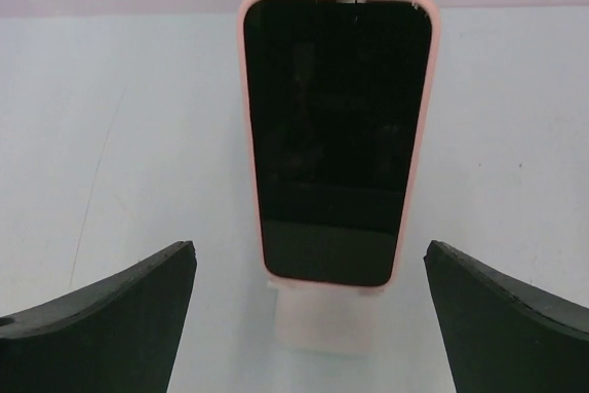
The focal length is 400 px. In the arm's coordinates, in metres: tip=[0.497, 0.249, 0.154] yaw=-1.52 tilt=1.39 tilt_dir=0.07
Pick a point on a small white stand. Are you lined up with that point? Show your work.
Small white stand: pixel (327, 317)
Spot straight below the gripper: (330, 326)
Gap right in the picture: about -0.002 m
Gap up in the picture: about 0.006 m
Picture right, in the arm's axes = (cos(yaw), sin(yaw)) = (cos(-1.52), sin(-1.52)) = (0.051, -0.999)
Picture up, in the arm's axes = (-sin(yaw), cos(yaw)) = (0.999, 0.051)
Move = gap right * picture right + gap up * picture up = -0.002 * (0.051, -0.999) + 0.006 * (0.999, 0.051) = (0.006, 0.002) m
New position = tip + move = (0.497, 0.249) + (0.006, 0.002) = (0.503, 0.251) m
Length of the move = sqrt(0.006^2 + 0.002^2) = 0.006 m
Lined up (within 0.02 m)? 0.006 < 0.02, so yes
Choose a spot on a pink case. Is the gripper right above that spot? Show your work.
Pink case: pixel (335, 132)
Spot straight below the gripper: (330, 326)
Gap right in the picture: about 0.011 m
Gap up in the picture: about 0.054 m
Picture right, in the arm's axes = (cos(yaw), sin(yaw)) = (cos(-1.52), sin(-1.52)) = (0.051, -0.999)
Picture up, in the arm's axes = (-sin(yaw), cos(yaw)) = (0.999, 0.051)
Move = gap right * picture right + gap up * picture up = 0.011 * (0.051, -0.999) + 0.054 * (0.999, 0.051) = (0.055, -0.008) m
New position = tip + move = (0.497, 0.249) + (0.055, -0.008) = (0.552, 0.241) m
Length of the move = sqrt(0.055^2 + (-0.008)^2) = 0.056 m
Lined up (within 0.02 m)? 0.056 >= 0.02, so no
